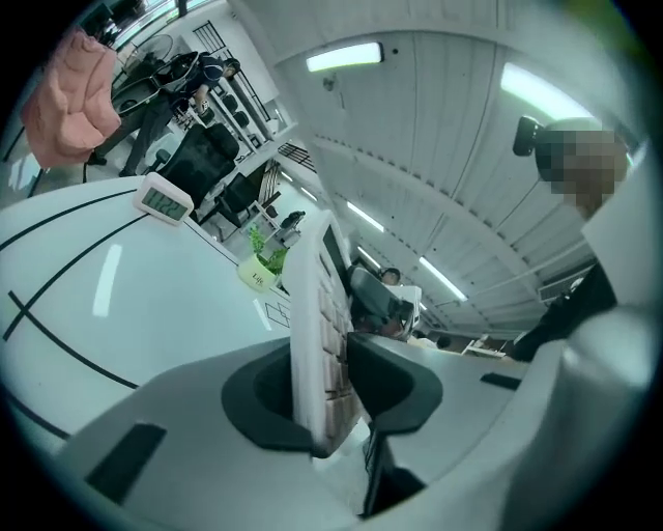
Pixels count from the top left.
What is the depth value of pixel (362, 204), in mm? 4238 mm.
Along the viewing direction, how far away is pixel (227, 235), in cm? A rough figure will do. 239 cm.
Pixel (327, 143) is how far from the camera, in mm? 2974 mm.
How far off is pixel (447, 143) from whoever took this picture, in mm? 1280 mm.
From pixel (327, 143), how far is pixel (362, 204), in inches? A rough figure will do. 74 in.
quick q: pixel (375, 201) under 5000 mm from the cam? Yes.
